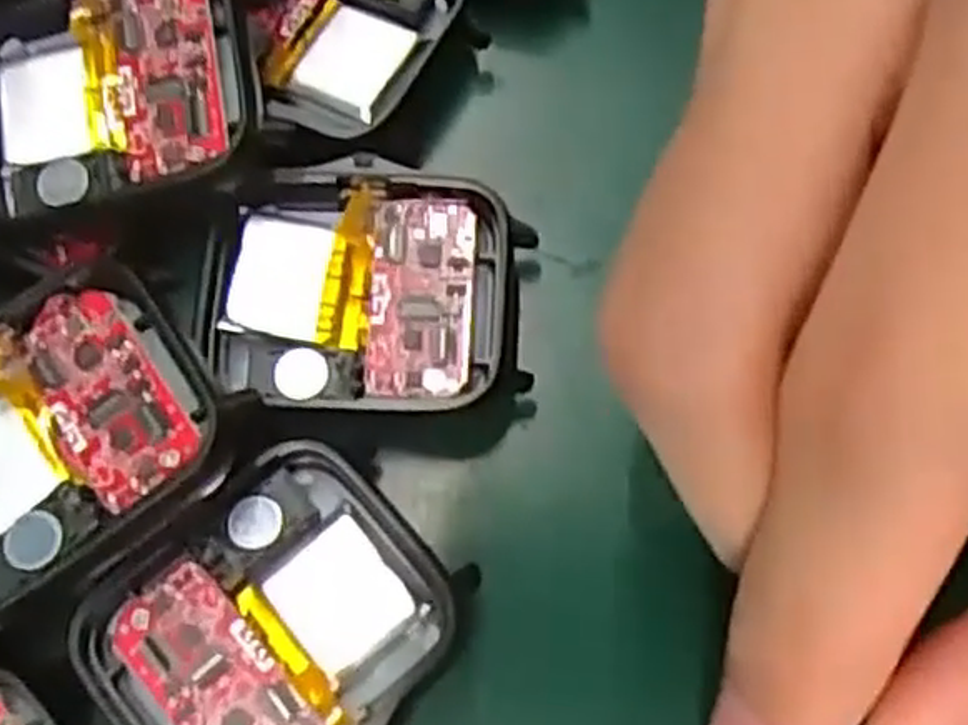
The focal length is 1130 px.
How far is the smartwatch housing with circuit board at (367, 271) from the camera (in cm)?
15.9
